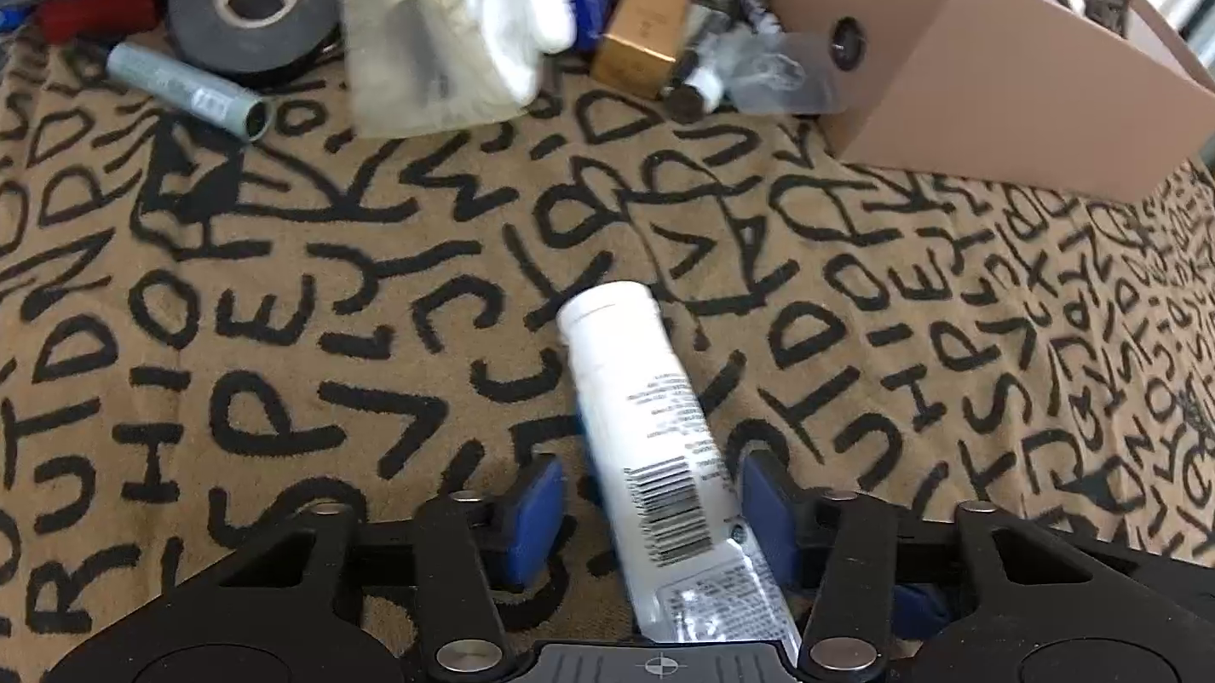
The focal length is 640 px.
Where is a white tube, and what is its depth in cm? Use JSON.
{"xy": [699, 579], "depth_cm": 13.3}
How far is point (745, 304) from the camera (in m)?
0.215
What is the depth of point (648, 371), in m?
0.159
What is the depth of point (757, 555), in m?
0.135
